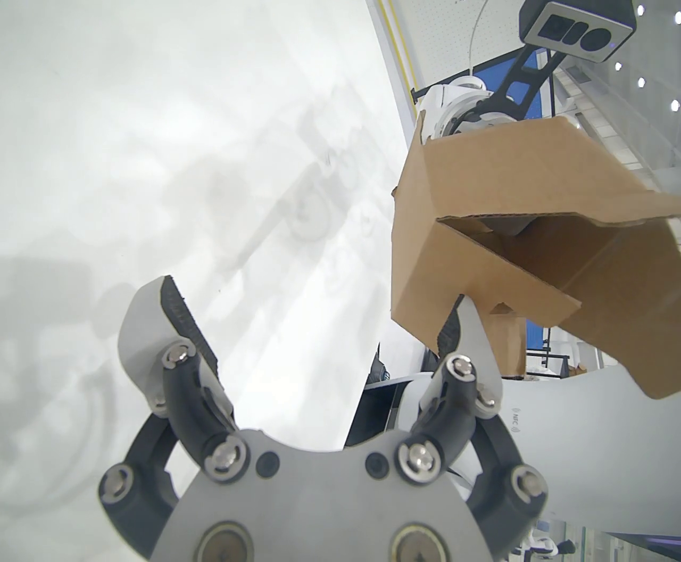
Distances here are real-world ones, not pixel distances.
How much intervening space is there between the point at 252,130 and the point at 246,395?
0.250 meters

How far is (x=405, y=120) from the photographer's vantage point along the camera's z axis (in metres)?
2.336

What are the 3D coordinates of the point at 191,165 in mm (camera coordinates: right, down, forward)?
(-104, -92, 193)

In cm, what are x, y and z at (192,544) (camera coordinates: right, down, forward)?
(-2.5, 4.8, 4.3)

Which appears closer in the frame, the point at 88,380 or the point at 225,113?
the point at 88,380

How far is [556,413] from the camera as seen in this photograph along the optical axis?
355mm

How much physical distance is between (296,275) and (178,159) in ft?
0.504

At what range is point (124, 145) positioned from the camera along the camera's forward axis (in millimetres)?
156

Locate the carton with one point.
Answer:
(478, 175)

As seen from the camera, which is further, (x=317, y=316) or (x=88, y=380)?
(x=317, y=316)

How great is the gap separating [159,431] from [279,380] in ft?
0.637

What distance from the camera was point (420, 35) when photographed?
2157 mm

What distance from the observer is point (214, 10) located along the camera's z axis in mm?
204

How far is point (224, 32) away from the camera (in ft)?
0.701

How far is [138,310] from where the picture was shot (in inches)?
3.45

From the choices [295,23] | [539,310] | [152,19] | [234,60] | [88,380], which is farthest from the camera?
[295,23]

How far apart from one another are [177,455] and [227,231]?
177 mm

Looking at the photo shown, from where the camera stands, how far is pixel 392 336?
191.1cm
